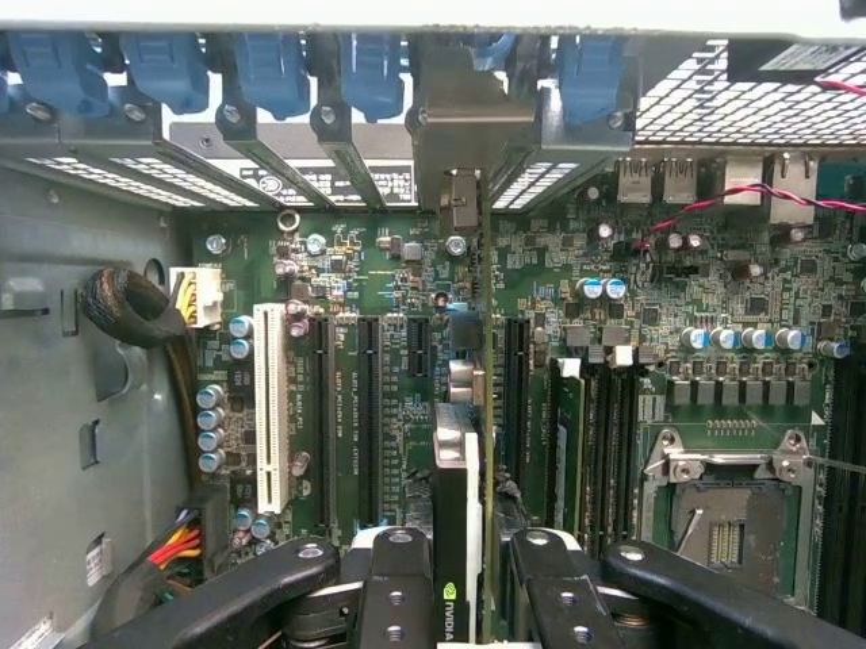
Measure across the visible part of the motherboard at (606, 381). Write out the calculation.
True span: about 27.3 cm
Edges: (198, 349), (830, 400)
Apparent span = sqrt((830 - 198)^2 + (400 - 349)^2) = 634 px
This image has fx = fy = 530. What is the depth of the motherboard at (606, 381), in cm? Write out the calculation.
Depth = focal length * true span / apparent span = 530 * 27.3 / 634 = 22.8 cm
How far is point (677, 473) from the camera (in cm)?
22.6
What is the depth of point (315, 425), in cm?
22.5
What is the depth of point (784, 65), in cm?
8.9
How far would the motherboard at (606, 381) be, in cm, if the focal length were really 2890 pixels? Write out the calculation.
Depth = focal length * true span / apparent span = 2890 * 27.3 / 634 = 124.4 cm
